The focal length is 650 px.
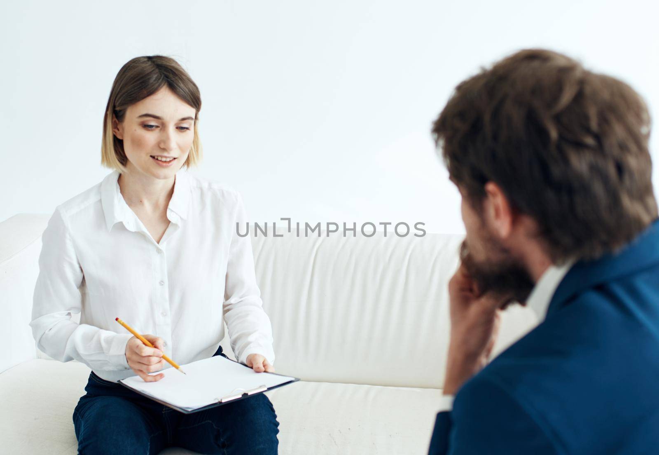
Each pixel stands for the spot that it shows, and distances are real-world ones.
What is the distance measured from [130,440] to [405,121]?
181 cm

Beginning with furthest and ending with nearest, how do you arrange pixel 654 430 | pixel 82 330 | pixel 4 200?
pixel 4 200 > pixel 82 330 > pixel 654 430

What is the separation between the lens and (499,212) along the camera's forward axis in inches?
30.7

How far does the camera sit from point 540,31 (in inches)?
101

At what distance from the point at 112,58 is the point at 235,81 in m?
0.63

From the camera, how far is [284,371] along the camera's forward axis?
2.02m

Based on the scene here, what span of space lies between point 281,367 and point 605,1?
6.09 feet

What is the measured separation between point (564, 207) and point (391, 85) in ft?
6.84

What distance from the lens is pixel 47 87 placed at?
312cm

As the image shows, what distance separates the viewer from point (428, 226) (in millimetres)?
2838

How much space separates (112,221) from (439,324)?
99cm

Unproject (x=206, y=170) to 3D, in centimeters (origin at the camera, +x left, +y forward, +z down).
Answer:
(56, 295, -26)

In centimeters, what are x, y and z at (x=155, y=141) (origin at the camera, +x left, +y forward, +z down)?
(39, 146, -19)

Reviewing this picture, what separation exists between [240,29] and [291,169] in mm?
644

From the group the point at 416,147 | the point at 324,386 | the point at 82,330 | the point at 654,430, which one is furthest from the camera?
the point at 416,147

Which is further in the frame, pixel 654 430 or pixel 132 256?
pixel 132 256

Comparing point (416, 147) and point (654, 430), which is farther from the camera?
point (416, 147)

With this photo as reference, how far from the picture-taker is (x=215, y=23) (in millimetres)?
2850

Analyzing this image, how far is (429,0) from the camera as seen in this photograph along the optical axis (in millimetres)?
2658

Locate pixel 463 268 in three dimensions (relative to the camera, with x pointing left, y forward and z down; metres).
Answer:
(-0.20, 0.99, 0.06)

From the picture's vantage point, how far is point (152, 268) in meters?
1.53

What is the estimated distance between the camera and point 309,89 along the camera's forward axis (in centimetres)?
280
